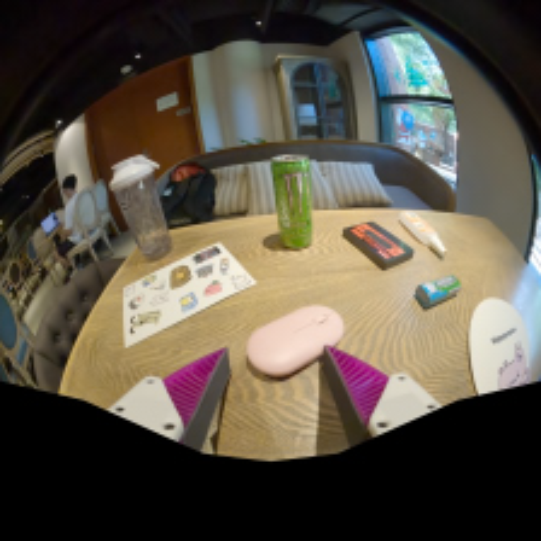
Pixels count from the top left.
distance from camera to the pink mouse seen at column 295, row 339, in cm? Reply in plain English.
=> The depth of the pink mouse seen at column 295, row 339 is 19.8 centimeters.
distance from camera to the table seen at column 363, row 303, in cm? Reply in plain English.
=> The depth of the table seen at column 363, row 303 is 24.5 centimeters.
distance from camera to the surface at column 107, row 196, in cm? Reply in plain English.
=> The depth of the surface at column 107, row 196 is 239.0 centimeters.
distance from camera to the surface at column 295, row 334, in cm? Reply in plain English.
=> The depth of the surface at column 295, row 334 is 20.3 centimeters.
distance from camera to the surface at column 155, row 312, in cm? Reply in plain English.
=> The depth of the surface at column 155, row 312 is 27.3 centimeters.
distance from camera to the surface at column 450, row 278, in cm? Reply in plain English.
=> The depth of the surface at column 450, row 278 is 21.9 centimeters.
